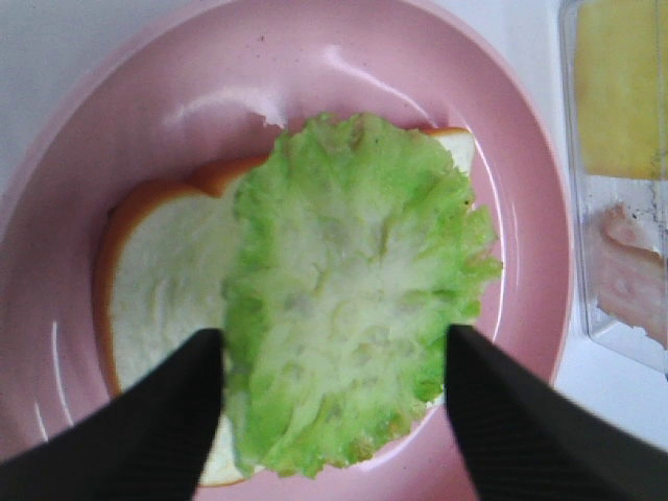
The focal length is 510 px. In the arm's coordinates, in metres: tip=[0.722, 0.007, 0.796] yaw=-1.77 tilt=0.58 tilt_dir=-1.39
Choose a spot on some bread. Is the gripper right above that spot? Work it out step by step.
Bread: at (158, 293)
Going straight down, the gripper lands at: (268, 320)
Offset right in the image ≈ -0.030 m
Offset up in the image ≈ 0.010 m
Image right, in the arm's axes = (cos(yaw), sin(yaw)) = (cos(-1.77), sin(-1.77)) = (-0.198, -0.980)
Image up, in the arm's axes = (-sin(yaw), cos(yaw)) = (0.980, -0.198)
Move = offset right × image right + offset up × image up = -0.030 × (-0.198, -0.980) + 0.010 × (0.980, -0.198) = (0.016, 0.027) m
Target = tip + move = (0.722, 0.007) + (0.016, 0.027) = (0.738, 0.034) m
Distance to move = √(0.016² + 0.027²) = 0.031 m
Lined up (within 0.02 m)? 0.031 ≥ 0.02, so no
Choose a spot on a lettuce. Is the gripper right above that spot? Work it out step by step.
Lettuce: at (355, 303)
Going straight down, the gripper lands at: (268, 320)
Offset right in the image ≈ 0.031 m
Offset up in the image ≈ 0.000 m
Image right, in the arm's axes = (cos(yaw), sin(yaw)) = (cos(-1.77), sin(-1.77)) = (-0.198, -0.980)
Image up, in the arm's axes = (-sin(yaw), cos(yaw)) = (0.980, -0.198)
Move = offset right × image right + offset up × image up = 0.031 × (-0.198, -0.980) + 0.000 × (0.980, -0.198) = (-0.006, -0.030) m
Target = tip + move = (0.722, 0.007) + (-0.006, -0.030) = (0.716, -0.023) m
Distance to move = √((-0.006)² + (-0.030)²) = 0.031 m
Lined up (within 0.02 m)? 0.031 ≥ 0.02, so no
